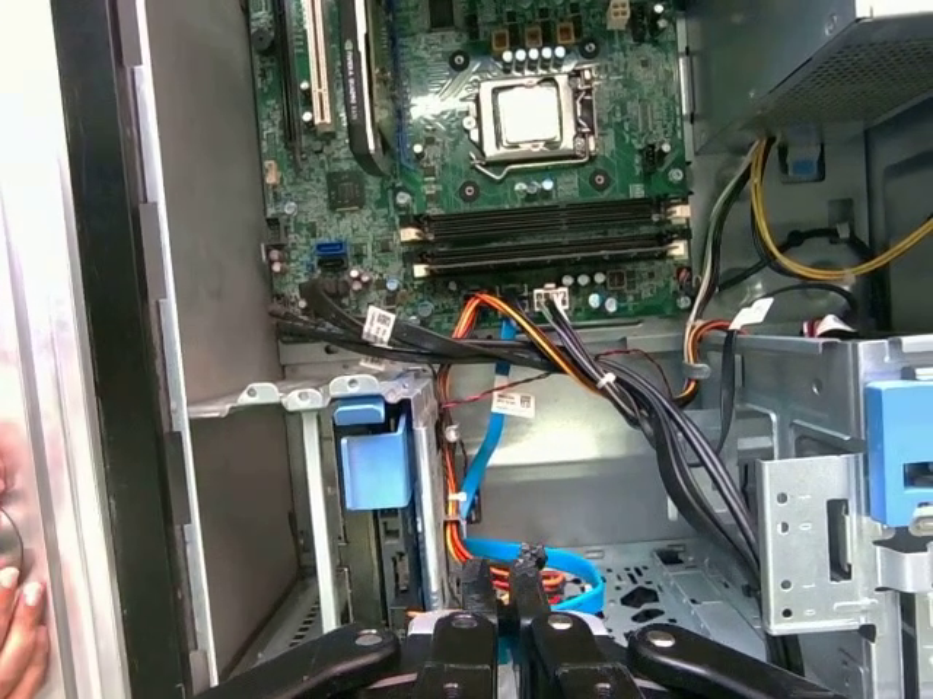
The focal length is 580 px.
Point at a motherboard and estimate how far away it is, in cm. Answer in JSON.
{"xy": [458, 146], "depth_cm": 33.1}
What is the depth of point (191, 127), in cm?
25.9
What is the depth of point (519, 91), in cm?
32.5
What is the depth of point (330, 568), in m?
0.208
